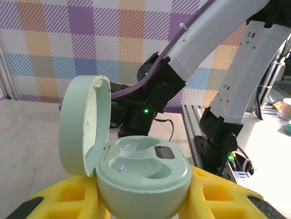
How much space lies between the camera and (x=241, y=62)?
1.107 feet

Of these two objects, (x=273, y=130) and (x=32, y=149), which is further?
(x=273, y=130)

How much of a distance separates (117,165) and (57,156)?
0.453 m

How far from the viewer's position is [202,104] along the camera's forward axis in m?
0.755

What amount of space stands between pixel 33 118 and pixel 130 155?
64.4 centimetres

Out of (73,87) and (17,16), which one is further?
(17,16)

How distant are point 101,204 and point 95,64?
0.684 m

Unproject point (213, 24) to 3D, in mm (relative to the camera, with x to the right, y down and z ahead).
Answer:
(108, -130, 270)

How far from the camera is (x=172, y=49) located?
0.292m

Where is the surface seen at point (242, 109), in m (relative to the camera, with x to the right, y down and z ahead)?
(0.207, -0.002, 0.369)

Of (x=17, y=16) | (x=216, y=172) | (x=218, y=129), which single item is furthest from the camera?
(x=17, y=16)

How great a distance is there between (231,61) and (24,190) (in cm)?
73.8

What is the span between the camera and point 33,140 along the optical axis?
50.9 cm

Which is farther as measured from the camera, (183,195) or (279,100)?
(279,100)

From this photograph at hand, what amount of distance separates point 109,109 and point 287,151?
0.644 meters

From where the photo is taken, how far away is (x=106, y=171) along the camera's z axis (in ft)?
0.215

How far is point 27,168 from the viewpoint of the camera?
0.424 meters

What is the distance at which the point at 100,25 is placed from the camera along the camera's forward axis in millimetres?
627

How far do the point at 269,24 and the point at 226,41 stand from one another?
1.201ft

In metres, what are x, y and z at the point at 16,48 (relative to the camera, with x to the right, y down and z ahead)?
(-0.487, -0.238, 0.681)

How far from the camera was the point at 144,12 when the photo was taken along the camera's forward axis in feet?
1.966

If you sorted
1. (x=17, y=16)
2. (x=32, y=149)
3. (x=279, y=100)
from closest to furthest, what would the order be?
(x=32, y=149), (x=17, y=16), (x=279, y=100)

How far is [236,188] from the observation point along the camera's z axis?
0.216 ft
